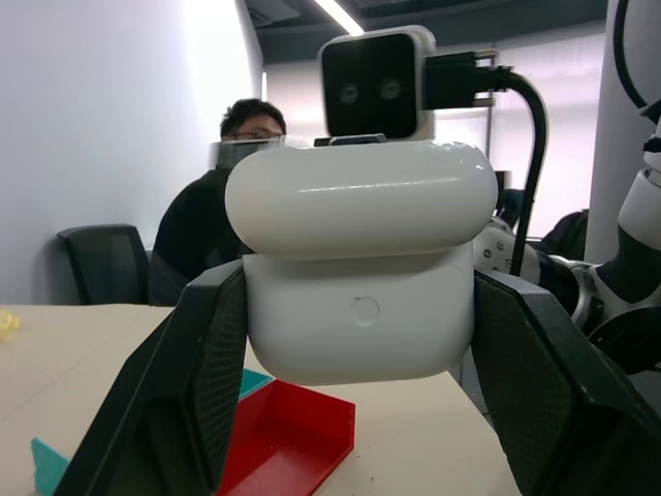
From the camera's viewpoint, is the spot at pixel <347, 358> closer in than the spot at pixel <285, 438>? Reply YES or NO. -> YES
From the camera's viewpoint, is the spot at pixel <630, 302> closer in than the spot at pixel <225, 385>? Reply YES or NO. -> NO
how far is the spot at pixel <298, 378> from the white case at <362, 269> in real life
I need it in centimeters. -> 2.9 cm
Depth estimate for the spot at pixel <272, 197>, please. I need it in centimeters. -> 7.7 cm
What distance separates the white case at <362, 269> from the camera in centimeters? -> 8.7 cm
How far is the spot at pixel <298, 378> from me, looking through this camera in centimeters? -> 9.2 cm
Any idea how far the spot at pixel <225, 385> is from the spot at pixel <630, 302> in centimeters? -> 31.3 cm
